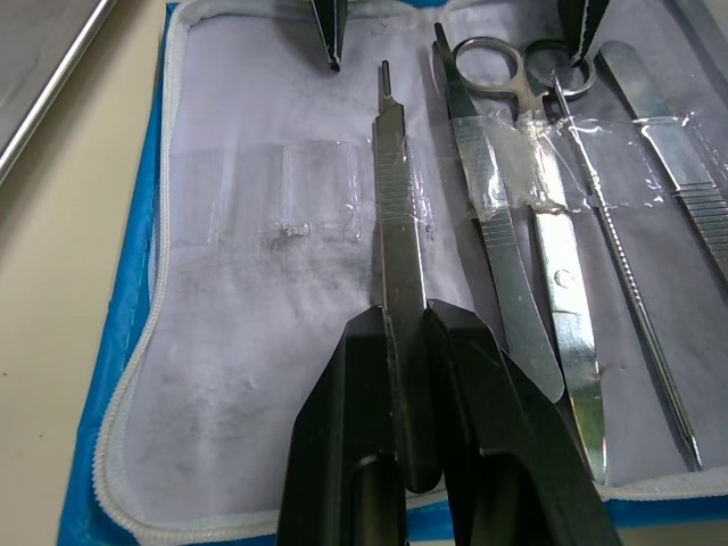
* **sensor-to-flat ridged handle @ (398, 256) distance:** 11 cm.
* **sensor-to-spot at (17, 112) distance:** 13 cm.
* **sensor-to-spot at (22, 179) distance:** 13 cm.
* **sensor-to-spot at (109, 507) distance:** 9 cm.
